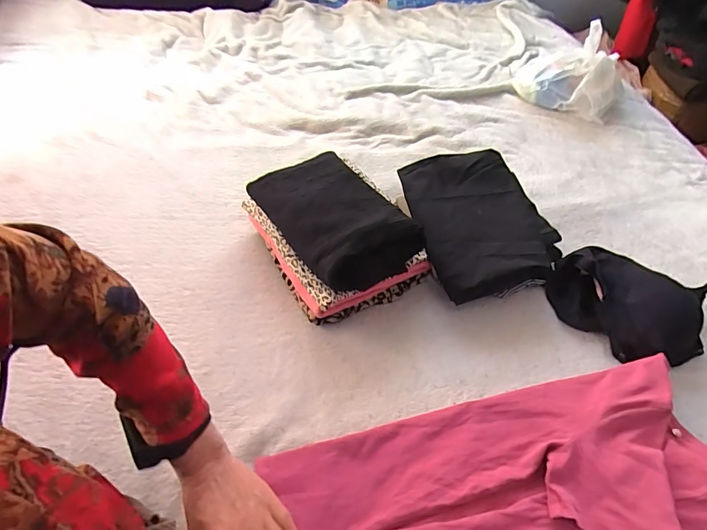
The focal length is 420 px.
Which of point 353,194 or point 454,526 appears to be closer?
point 454,526

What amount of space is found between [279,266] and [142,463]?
32.5 cm

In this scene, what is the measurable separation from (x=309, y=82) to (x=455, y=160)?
18.18 inches

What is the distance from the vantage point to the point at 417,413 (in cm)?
53.9

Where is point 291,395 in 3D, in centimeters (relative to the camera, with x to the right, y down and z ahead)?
(-8.1, 17.2, 55.1)

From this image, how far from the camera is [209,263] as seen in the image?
675mm

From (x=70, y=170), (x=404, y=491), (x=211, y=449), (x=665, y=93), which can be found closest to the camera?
(x=211, y=449)

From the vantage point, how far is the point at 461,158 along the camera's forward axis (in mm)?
708

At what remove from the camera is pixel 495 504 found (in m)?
0.471

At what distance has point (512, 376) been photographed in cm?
57.4

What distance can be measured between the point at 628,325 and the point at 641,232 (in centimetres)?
25.7

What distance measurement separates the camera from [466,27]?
1.192 metres

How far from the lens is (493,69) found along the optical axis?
1056 mm

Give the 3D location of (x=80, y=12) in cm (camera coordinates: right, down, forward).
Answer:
(-73.0, -67.9, 112.2)

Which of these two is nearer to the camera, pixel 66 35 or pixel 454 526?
pixel 454 526

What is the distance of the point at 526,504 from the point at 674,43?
4.469 ft

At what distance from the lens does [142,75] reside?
0.990m

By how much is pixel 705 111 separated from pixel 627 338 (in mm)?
1033

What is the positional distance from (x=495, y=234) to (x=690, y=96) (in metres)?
1.000

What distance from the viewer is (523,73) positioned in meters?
0.965

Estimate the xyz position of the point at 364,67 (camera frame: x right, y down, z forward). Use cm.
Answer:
(2.7, -49.2, 103.9)

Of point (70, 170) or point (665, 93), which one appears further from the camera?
point (665, 93)

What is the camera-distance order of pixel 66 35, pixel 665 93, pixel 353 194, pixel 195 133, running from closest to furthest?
pixel 353 194, pixel 195 133, pixel 66 35, pixel 665 93
